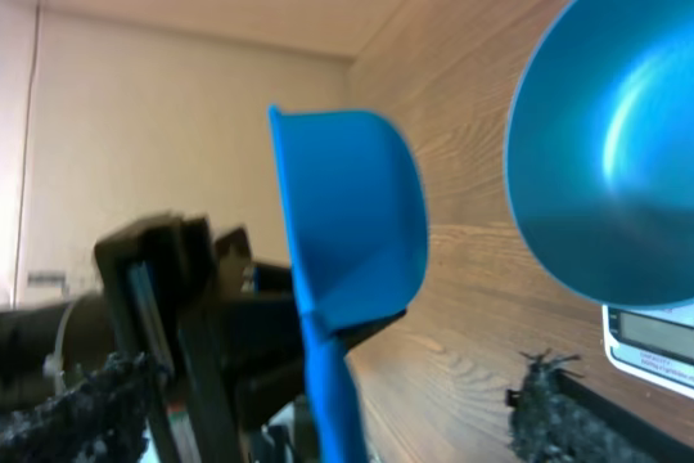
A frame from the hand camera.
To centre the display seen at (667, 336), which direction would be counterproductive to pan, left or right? left
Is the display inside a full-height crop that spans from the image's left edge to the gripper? no
